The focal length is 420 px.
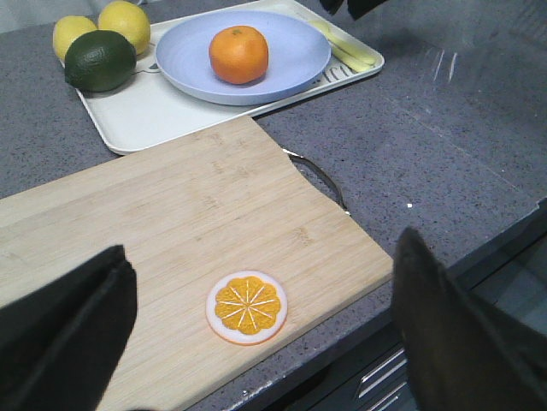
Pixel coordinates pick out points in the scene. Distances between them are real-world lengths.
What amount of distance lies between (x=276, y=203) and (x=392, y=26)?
43.5 centimetres

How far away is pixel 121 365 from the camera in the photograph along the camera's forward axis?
0.274 metres

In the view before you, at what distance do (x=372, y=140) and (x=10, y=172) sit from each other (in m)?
0.374

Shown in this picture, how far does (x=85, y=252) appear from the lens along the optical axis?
1.096ft

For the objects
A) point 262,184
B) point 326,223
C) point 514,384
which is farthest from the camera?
point 262,184

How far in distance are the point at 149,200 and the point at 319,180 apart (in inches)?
6.40

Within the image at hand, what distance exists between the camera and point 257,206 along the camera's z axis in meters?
0.372

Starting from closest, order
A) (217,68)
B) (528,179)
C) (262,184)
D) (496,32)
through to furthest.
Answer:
(262,184) → (528,179) → (217,68) → (496,32)

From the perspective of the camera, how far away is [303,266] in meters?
0.329

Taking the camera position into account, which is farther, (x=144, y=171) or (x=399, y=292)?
(x=144, y=171)

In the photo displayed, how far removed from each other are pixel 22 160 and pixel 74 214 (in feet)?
0.400

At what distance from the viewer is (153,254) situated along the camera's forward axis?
1.095 ft

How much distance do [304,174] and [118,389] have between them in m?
0.245

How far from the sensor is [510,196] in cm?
40.8

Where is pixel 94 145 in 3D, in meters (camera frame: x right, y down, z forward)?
(-0.192, -0.043, 0.449)

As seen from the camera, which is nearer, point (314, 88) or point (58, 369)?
point (58, 369)

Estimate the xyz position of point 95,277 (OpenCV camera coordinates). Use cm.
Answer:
(-3.8, 1.9, 8.9)

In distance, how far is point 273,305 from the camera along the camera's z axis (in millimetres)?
303

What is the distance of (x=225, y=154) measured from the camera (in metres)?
0.420

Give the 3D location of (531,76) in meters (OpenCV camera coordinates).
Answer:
(0.343, -0.146, 0.565)

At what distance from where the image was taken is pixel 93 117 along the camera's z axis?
46.0 cm

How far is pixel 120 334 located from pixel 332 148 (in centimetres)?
37.8

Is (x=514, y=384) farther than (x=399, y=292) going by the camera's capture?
No
